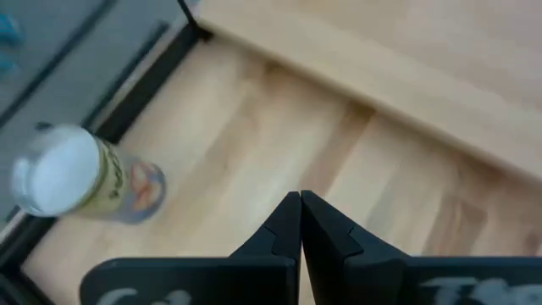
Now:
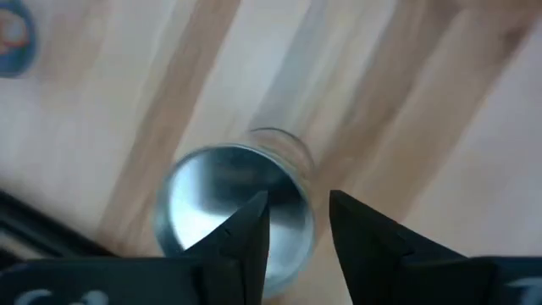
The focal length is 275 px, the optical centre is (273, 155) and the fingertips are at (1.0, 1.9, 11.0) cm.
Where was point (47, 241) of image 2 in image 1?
out of view
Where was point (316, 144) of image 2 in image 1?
out of view
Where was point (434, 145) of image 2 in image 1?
out of view
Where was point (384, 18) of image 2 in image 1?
[432, 215]
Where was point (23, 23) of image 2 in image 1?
[161, 187]
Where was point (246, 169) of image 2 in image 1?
out of view
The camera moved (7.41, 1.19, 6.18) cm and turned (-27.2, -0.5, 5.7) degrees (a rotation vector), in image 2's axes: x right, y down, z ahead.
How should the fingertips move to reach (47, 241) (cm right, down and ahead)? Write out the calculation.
Same point in image 1: out of view, so can't triangulate
Estimated depth ≈ 24.6 cm
Right of the camera ≈ -20.6 cm
Down from the camera ≈ 7.8 cm
Offset = (right, down, depth) − fingertips = (-20.6, 7.8, 24.6) − (1.0, 1.9, 11.0) = (-21.6, 5.9, 13.6) cm
If I closed now, would that point be between the fingertips? no
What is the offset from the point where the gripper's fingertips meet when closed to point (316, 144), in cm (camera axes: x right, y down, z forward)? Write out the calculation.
Same point in image 1: out of view, so can't triangulate
Estimated depth ≈ 21.3 cm
Right of the camera = (x − centre x) × depth ÷ focal length = (316 − 273) × 21.3 ÷ 275 = 3.3 cm
Down from the camera = (y − centre y) × depth ÷ focal length = (144 − 155) × 21.3 ÷ 275 = -0.9 cm
Offset = (right, down, depth) − fingertips = (3.3, -0.9, 21.3) − (1.0, 1.9, 11.0) = (2.3, -2.8, 10.3) cm
If I closed now, would that point be between the fingertips? no
